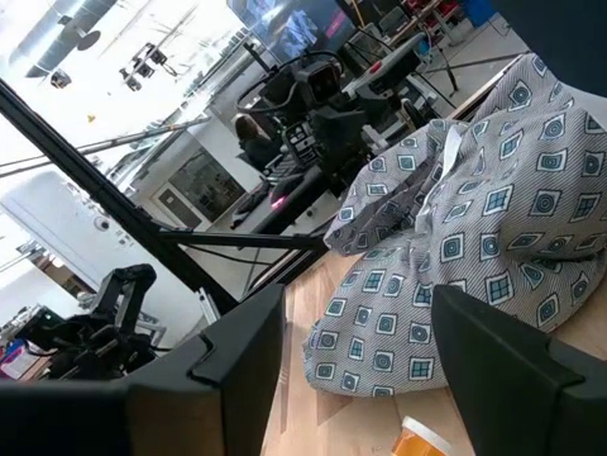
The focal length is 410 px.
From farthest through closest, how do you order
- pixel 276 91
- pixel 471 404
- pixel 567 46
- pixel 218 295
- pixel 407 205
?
pixel 218 295 → pixel 276 91 → pixel 407 205 → pixel 567 46 → pixel 471 404

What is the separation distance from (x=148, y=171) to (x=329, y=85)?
508.9 cm

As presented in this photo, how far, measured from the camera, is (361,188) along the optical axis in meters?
0.396

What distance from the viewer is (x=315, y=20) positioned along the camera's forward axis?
112.1 cm

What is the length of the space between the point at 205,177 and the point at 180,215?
0.583 m

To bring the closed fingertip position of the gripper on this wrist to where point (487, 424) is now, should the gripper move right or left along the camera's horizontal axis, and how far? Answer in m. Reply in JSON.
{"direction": "right", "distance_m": 0.020}

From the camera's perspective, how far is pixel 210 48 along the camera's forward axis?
514.3 centimetres

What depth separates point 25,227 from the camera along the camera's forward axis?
173.79 inches

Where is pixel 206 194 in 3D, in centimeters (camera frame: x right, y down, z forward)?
(-123.7, -43.0, 533.7)

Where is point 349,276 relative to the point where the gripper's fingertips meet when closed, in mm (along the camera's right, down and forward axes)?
(28, 26, 267)

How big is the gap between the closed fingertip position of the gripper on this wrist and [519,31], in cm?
18.0

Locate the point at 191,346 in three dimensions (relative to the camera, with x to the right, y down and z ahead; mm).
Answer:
(-19, 20, 70)

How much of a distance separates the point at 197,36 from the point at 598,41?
562.7 cm

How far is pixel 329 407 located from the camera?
414 mm

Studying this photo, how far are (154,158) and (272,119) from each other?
5000 millimetres

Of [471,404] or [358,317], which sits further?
[358,317]

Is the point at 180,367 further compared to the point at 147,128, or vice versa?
the point at 147,128

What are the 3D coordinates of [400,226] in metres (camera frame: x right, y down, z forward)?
(0.093, -0.002, 0.390)

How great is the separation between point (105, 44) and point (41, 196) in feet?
6.194

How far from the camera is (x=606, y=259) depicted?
0.288 m

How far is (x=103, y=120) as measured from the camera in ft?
16.364

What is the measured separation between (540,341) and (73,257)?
5144 mm

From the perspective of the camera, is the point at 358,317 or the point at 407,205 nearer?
the point at 358,317

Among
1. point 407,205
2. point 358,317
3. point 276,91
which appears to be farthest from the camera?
point 276,91

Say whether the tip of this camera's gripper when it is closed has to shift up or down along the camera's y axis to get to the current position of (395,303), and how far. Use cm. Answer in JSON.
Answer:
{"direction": "down", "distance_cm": 3.9}

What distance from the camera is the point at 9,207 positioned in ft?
14.464

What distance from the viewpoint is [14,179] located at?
15.010ft
